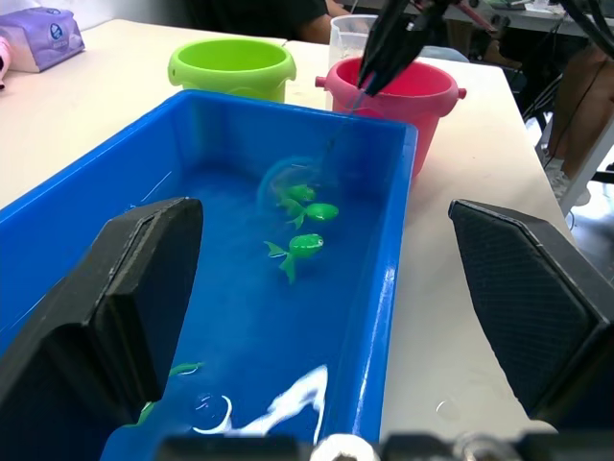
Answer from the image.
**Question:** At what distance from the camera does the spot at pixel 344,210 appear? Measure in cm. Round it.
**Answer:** About 30 centimeters.

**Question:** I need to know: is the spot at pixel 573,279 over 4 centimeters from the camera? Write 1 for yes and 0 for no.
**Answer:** 1

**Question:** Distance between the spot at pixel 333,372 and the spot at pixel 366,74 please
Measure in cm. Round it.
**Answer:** About 21 centimeters.

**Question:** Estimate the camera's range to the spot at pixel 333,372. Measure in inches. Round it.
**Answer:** About 8 inches.

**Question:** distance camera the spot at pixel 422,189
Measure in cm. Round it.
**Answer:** About 35 centimeters.

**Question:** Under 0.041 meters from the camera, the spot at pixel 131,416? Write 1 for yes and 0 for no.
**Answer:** 0

